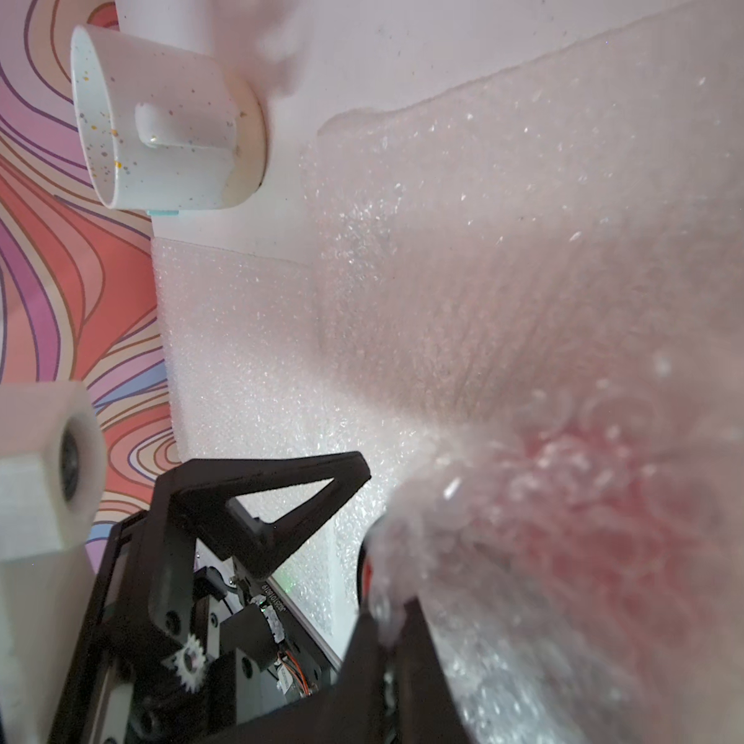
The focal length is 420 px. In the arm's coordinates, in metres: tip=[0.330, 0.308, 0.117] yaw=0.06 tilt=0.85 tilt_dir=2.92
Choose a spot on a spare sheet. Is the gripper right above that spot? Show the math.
Spare sheet: pixel (235, 362)
Going straight down, the gripper lands at: (593, 466)
Error right in the image ≈ -0.346 m
Error up in the image ≈ -0.022 m, ignoring height (the point only appears above the landing spot because of the viewpoint)
Image right, in the arm's axes = (cos(yaw), sin(yaw)) = (cos(0.06), sin(0.06)) = (0.998, 0.060)
Image up, in the arm's axes = (-sin(yaw), cos(yaw)) = (-0.060, 0.998)
Move = error right × image right + error up × image up = -0.346 × (0.998, 0.060) + (-0.022) × (-0.060, 0.998) = (-0.344, -0.043) m
Target = tip + move = (0.330, 0.308) + (-0.344, -0.043) = (-0.014, 0.265) m
Distance to move = √((-0.344)² + (-0.043)²) = 0.347 m
Lined up (within 0.02 m)? 0.347 ≥ 0.02, so no
